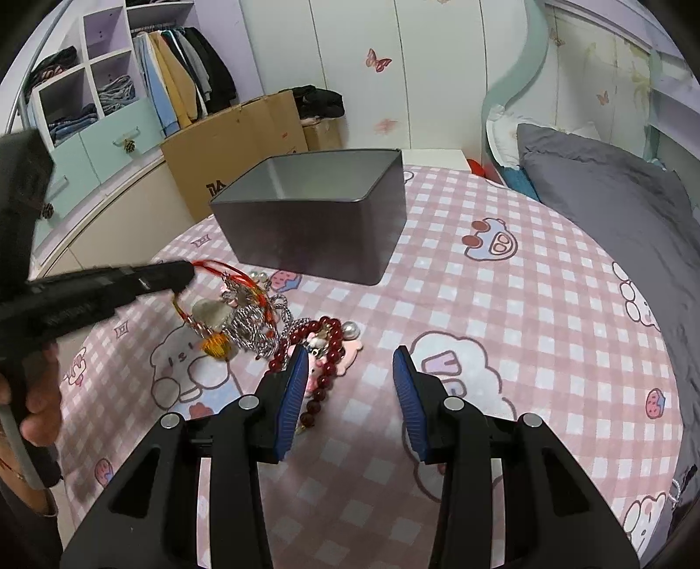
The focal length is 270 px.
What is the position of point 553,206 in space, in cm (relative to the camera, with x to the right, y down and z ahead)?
(59.4, -22.8, 59.6)

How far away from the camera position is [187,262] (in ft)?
0.498

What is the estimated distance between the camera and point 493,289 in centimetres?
16.8

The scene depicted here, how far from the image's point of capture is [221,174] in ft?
2.550

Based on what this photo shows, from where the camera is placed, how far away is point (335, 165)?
192 millimetres

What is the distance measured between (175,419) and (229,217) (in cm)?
17.0

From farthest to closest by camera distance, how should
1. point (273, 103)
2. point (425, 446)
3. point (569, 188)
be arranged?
point (273, 103), point (569, 188), point (425, 446)

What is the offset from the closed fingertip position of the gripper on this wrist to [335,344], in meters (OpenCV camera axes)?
(-0.009, -0.003, 0.021)

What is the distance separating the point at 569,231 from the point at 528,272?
0.305 feet

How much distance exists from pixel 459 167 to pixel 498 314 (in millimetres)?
1062

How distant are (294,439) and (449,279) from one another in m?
0.142

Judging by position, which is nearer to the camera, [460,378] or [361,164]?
[460,378]

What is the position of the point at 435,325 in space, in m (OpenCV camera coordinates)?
(0.052, 0.025, 0.158)

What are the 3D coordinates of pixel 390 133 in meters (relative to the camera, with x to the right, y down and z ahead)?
(0.211, -0.764, 1.210)

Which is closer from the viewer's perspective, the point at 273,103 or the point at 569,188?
the point at 569,188

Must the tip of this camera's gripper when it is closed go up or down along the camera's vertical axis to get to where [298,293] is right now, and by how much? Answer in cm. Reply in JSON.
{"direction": "up", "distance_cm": 3.1}

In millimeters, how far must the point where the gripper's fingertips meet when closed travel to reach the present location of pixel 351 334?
33

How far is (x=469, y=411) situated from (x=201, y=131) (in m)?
0.926

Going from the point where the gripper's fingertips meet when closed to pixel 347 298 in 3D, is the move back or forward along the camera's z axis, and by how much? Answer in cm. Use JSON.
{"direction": "forward", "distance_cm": 5.7}

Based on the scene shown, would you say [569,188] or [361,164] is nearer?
[361,164]

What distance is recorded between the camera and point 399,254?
0.685 ft

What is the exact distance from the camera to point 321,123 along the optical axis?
102.8 centimetres

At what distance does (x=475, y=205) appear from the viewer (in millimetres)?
241

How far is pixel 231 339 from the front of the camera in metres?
0.167

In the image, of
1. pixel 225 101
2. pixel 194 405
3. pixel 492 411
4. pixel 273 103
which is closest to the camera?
pixel 492 411

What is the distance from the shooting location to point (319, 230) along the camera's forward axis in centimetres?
17.1

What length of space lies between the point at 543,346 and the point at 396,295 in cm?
10.4
